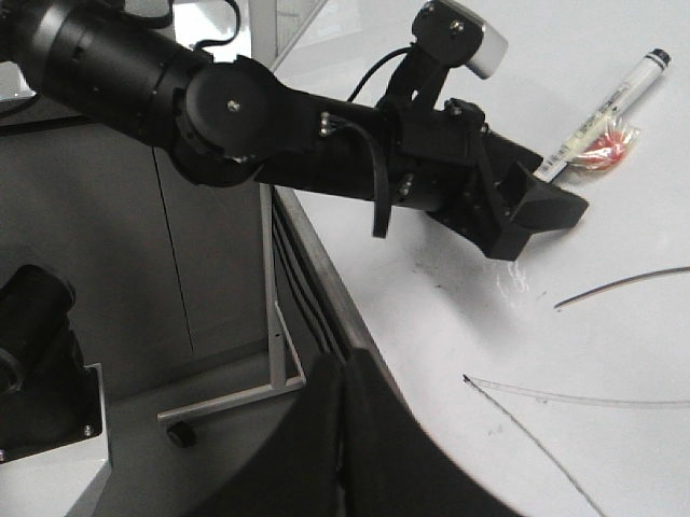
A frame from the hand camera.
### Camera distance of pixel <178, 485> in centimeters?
roughly 123.1 cm

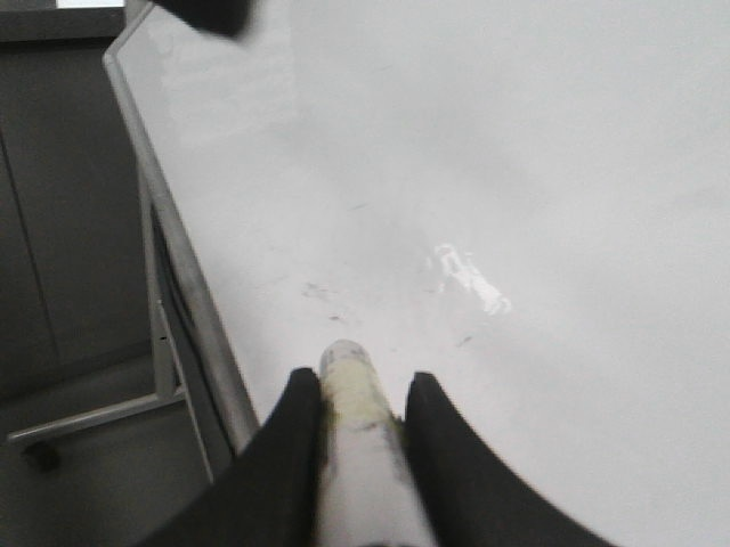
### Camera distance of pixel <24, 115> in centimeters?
roughly 78.6 cm

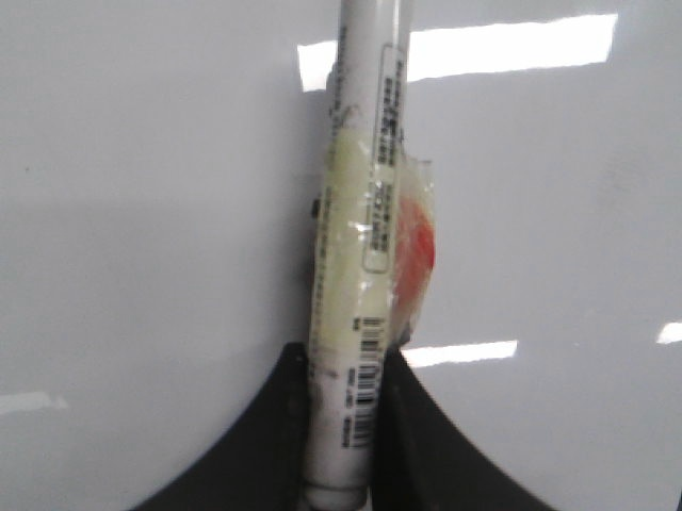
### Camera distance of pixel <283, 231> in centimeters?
roughly 13.5 cm

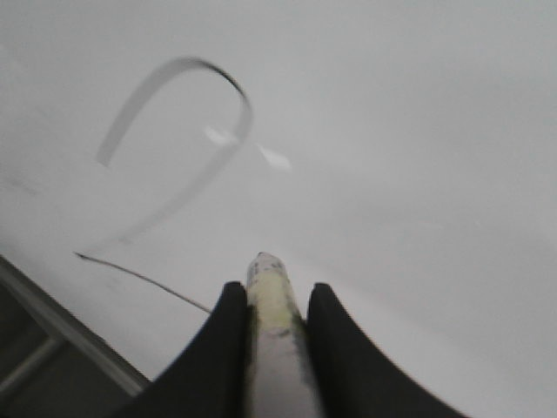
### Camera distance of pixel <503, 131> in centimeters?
roughly 20.9 cm

